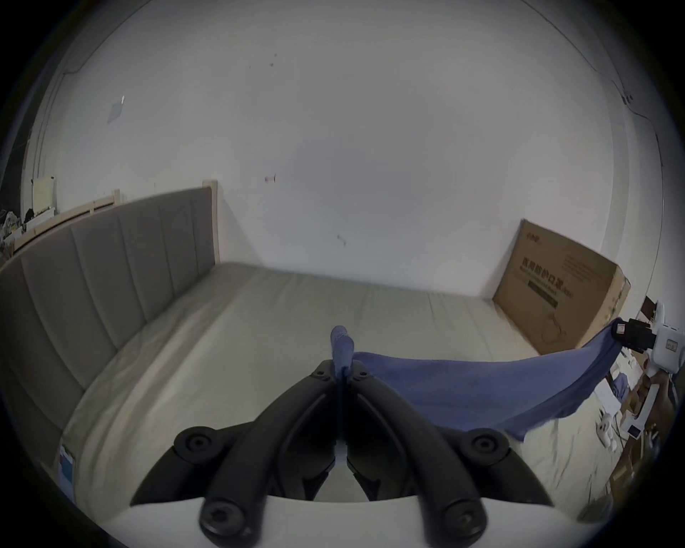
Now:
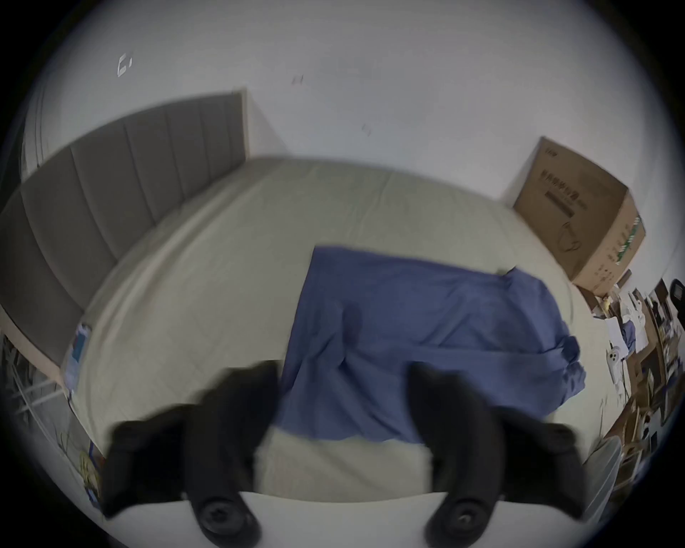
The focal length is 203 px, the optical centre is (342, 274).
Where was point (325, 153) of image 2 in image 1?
[297, 264]
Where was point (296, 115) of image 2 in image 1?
[266, 220]
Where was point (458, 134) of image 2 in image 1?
[437, 237]
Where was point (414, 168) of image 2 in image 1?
[390, 278]
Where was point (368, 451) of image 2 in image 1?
out of view
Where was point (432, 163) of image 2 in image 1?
[409, 270]
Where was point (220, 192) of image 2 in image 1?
[182, 320]
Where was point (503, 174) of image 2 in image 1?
[482, 268]
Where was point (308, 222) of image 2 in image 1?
[272, 390]
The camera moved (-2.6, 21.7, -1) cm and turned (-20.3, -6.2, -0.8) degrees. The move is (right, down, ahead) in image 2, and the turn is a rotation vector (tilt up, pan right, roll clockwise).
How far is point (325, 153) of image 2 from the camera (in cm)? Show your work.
Same point in image 1: (297, 264)
Lens distortion: too large to triangulate
Depth by eye ~ 86.2 cm
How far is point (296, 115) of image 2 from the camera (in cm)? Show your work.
Same point in image 1: (266, 220)
Lens distortion: too large to triangulate
Depth by eye ~ 73.0 cm
